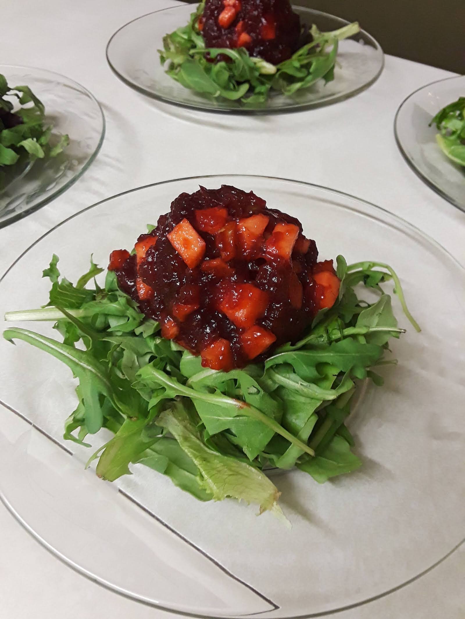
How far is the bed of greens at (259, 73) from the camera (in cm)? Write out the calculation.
Endpoints: (162, 42), (335, 68)
True size ≈ 11.8 cm
Apparent size = √((335 − 162)² + (68 − 42)²) = 175 px
Focal length ≈ 500 px
Depth = focal length × true size / apparent size = 500 × 11.8 / 175 = 33.7 cm
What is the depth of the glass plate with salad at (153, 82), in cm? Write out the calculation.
Endpoints: (106, 57), (383, 63)
True size ≈ 19.4 cm
Apparent size = √((383 − 106)² + (63 − 57)²) = 277 px
Depth = focal length × true size / apparent size = 500 × 19.4 / 277 = 35.0 cm
